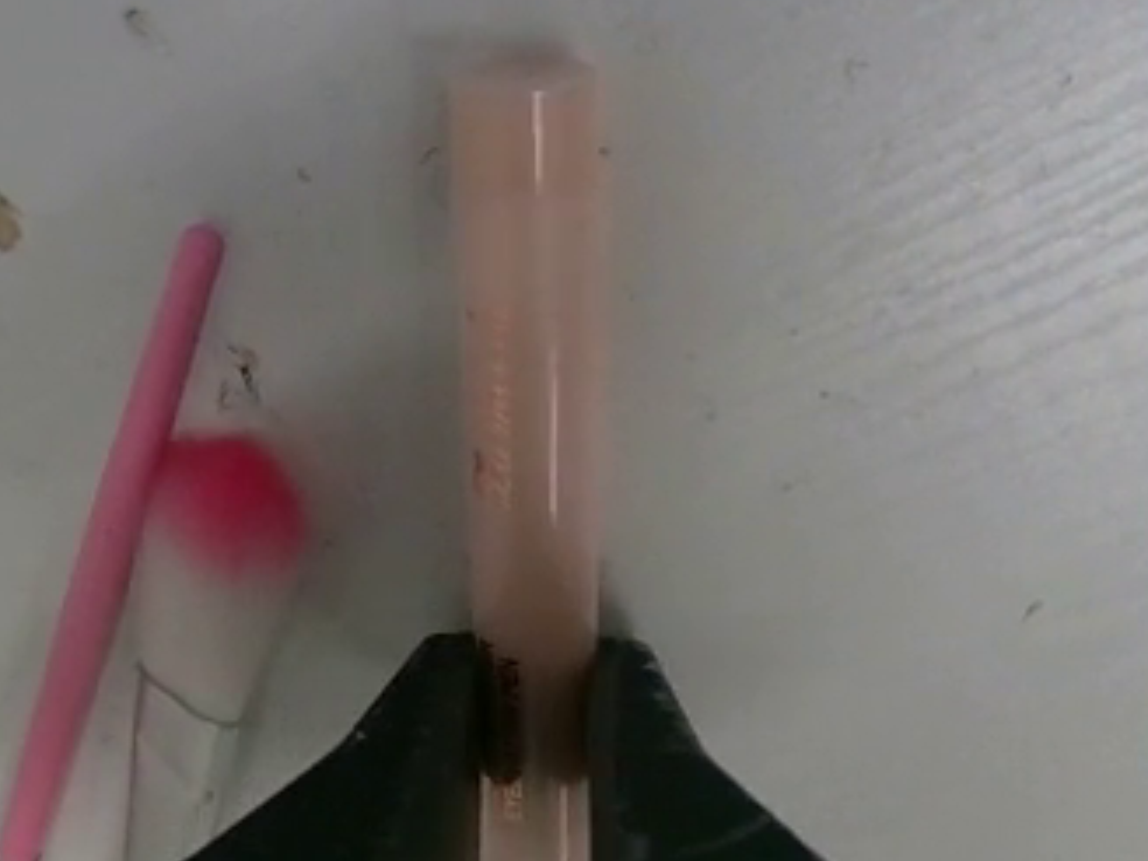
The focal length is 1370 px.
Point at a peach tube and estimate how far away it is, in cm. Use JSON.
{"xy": [526, 113], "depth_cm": 11.6}
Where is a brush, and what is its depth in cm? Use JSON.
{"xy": [222, 530], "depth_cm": 14.0}
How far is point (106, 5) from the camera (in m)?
0.120
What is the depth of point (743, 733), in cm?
15.5
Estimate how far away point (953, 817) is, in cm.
15.9
